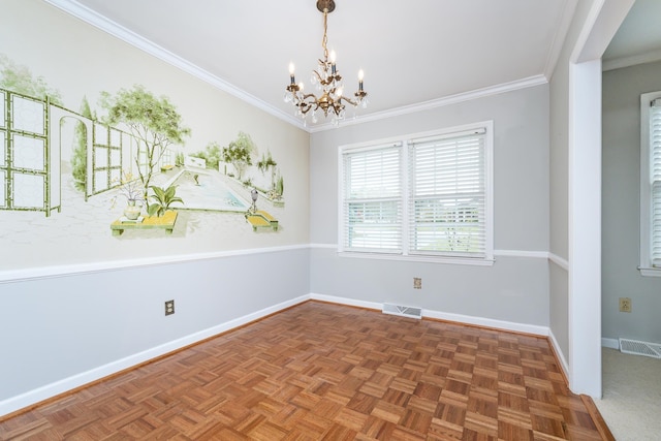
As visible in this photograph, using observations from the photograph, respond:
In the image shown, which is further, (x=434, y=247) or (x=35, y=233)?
(x=434, y=247)

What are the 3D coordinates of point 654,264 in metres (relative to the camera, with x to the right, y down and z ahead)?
(2.70, 0.37, 2.41)

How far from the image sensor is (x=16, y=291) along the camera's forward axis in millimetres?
1706

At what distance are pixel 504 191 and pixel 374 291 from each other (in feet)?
6.19

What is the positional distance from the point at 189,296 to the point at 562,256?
314 centimetres

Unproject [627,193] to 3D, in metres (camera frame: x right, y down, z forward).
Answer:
(2.54, -0.23, 2.47)

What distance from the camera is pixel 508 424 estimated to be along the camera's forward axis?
62.8 inches

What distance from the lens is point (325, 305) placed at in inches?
157

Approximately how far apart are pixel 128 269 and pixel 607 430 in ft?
10.4

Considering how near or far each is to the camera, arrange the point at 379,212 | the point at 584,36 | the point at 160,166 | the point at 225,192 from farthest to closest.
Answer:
the point at 379,212
the point at 225,192
the point at 160,166
the point at 584,36

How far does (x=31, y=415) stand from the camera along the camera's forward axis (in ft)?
5.54

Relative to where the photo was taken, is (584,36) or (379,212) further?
(379,212)

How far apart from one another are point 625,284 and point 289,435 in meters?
3.00

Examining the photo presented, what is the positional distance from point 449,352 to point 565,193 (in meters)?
1.55

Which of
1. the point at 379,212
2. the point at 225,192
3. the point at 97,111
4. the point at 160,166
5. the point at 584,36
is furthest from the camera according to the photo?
the point at 379,212

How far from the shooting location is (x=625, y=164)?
8.13 ft

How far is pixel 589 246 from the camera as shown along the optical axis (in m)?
1.81

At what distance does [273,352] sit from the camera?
251 centimetres

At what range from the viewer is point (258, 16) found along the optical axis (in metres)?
2.02

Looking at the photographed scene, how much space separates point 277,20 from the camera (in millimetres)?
2057

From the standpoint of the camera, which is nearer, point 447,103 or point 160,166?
point 160,166

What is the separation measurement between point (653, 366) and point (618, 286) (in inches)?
24.9

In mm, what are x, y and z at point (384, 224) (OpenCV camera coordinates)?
(701, 53, 3734)
